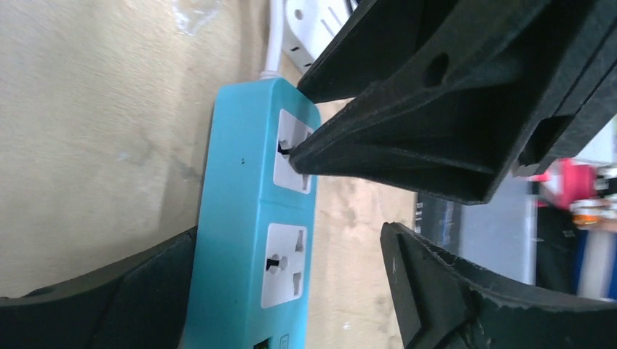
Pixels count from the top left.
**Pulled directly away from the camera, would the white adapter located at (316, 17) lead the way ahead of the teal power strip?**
yes

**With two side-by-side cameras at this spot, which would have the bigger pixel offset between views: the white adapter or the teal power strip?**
the teal power strip

